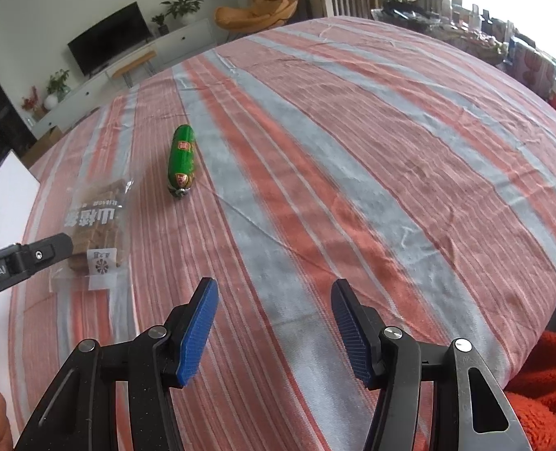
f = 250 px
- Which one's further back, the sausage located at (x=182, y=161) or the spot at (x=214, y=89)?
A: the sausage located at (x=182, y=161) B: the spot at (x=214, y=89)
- B
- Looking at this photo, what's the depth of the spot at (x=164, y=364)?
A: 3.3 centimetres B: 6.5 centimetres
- B
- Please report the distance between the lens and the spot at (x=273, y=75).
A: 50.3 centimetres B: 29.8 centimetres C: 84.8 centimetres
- B
